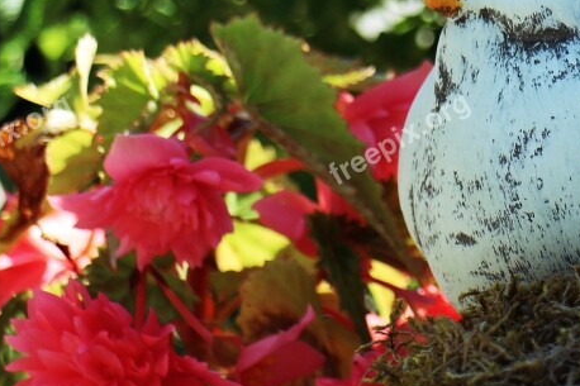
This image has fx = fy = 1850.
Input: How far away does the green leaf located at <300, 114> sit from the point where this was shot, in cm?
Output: 53.8cm from the camera.
